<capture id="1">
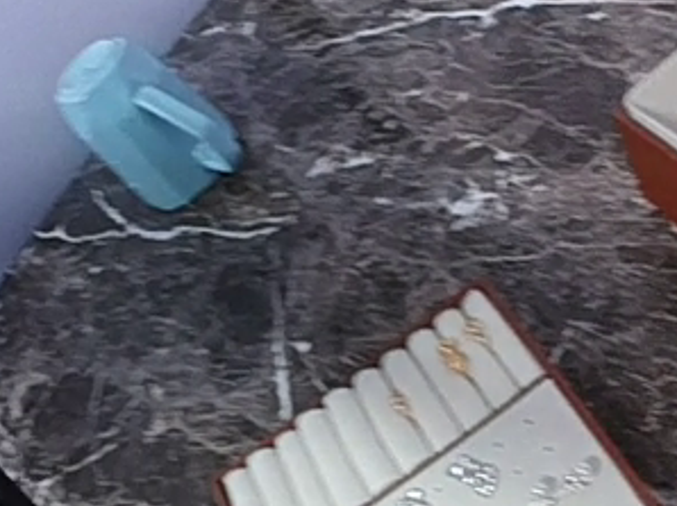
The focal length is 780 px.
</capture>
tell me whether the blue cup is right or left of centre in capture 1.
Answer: Left.
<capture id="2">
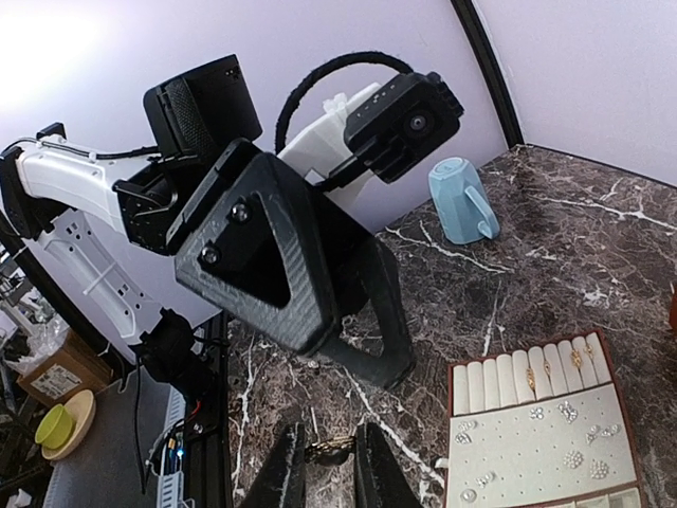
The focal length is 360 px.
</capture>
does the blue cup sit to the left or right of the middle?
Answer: Right.
